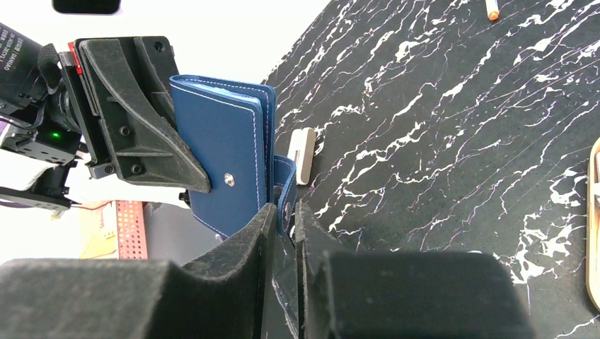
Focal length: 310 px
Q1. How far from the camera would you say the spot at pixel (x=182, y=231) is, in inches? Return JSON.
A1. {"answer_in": 29.3}

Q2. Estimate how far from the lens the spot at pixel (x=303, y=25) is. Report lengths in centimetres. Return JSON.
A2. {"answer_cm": 70.4}

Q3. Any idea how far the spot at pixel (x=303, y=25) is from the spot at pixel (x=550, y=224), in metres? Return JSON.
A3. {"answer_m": 0.607}

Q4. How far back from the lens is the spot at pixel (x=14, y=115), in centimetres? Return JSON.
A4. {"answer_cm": 25.5}

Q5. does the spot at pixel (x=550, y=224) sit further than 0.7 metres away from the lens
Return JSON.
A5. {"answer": false}

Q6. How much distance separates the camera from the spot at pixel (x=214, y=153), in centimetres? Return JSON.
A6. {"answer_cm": 18.5}

